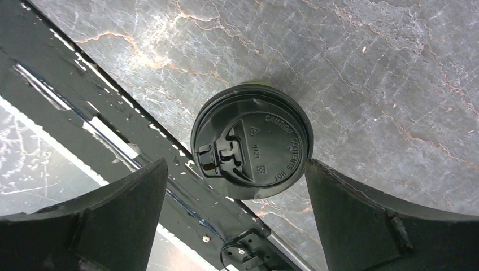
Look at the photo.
> gripper aperture needed for the black lid? Answer in inches.
About 3.3 inches.
